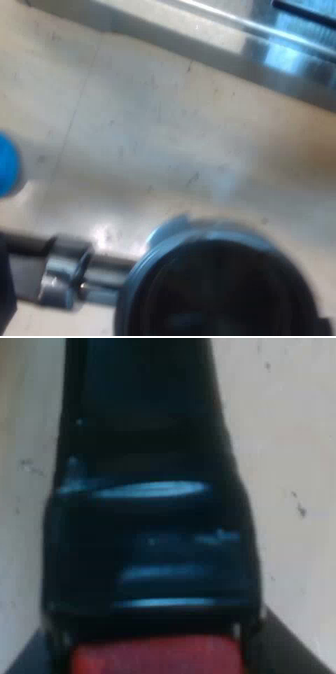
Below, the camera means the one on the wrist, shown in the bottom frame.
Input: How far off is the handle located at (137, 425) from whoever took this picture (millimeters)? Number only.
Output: 97
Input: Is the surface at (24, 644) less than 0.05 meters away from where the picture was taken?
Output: no
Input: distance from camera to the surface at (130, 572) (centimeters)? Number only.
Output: 8.8
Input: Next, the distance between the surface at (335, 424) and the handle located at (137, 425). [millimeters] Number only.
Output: 176
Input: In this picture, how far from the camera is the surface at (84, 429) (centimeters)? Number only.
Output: 9.7
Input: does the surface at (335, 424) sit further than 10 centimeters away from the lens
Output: yes
